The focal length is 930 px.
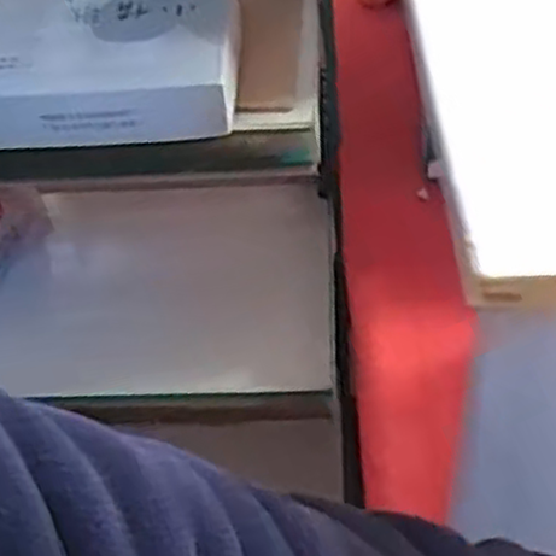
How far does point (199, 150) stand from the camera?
0.812 m

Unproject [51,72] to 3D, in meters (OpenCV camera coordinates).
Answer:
(-0.191, -0.173, 0.791)

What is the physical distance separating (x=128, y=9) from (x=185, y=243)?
0.667 m

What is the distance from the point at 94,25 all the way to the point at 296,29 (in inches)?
8.75

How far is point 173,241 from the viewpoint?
1.497 m

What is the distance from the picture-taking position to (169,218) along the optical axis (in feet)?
4.759

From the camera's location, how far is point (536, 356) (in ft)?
1.228

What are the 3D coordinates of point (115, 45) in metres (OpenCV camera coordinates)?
(-0.142, -0.203, 0.815)

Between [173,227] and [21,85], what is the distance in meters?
0.704

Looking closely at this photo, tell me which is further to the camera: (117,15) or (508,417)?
(117,15)

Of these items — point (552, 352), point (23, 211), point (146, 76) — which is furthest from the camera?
point (23, 211)

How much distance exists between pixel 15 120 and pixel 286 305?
868 mm

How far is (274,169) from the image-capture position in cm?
83.5

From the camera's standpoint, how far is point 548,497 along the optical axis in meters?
0.439

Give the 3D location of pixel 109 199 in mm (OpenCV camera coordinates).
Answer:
(-253, -118, 1403)

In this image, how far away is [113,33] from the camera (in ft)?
2.719

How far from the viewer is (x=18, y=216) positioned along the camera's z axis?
1.194m

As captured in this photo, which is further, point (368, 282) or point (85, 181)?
point (368, 282)

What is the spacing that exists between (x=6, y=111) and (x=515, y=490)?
1.706 feet

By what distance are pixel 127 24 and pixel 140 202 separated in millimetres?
593

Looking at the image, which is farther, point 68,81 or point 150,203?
point 150,203

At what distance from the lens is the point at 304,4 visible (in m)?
0.969

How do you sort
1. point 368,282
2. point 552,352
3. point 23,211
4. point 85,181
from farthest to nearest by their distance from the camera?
1. point 23,211
2. point 368,282
3. point 85,181
4. point 552,352
